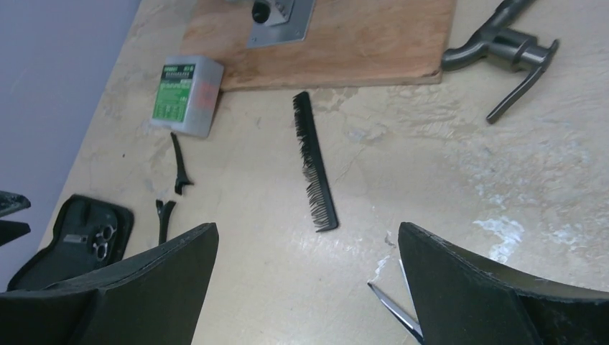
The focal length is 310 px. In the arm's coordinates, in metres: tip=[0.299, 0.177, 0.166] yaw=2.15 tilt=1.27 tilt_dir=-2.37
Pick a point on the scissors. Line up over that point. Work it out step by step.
Scissors: pixel (398, 313)
Where the gripper would land: (396, 266)
Error right in the image ≈ -0.002 m
Error up in the image ≈ -0.037 m
Image right, in the arm's axes = (cos(yaw), sin(yaw)) = (cos(2.15), sin(2.15)) = (-0.547, 0.837)
Image up, in the arm's axes = (-sin(yaw), cos(yaw)) = (-0.837, -0.547)
Move = error right × image right + error up × image up = -0.002 × (-0.547, 0.837) + (-0.037) × (-0.837, -0.547) = (0.032, 0.019) m
Target = tip + move = (0.299, 0.177) + (0.032, 0.019) = (0.331, 0.196) m
Length of the move = √(0.032² + 0.019²) = 0.037 m
Lined up to begin with (within 0.02 m)? 0.037 ≥ 0.02, so no
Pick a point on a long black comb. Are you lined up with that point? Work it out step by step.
Long black comb: pixel (318, 190)
Where the gripper would land: (396, 266)
Error right in the image ≈ -0.072 m
Error up in the image ≈ 0.082 m
Image right, in the arm's axes = (cos(yaw), sin(yaw)) = (cos(2.15), sin(2.15)) = (-0.547, 0.837)
Image up, in the arm's axes = (-sin(yaw), cos(yaw)) = (-0.837, -0.547)
Move = error right × image right + error up × image up = -0.072 × (-0.547, 0.837) + 0.082 × (-0.837, -0.547) = (-0.029, -0.105) m
Target = tip + move = (0.299, 0.177) + (-0.029, -0.105) = (0.270, 0.072) m
Length of the move = √((-0.029)² + (-0.105)²) = 0.109 m
Lined up (within 0.02 m)? 0.109 ≥ 0.02, so no
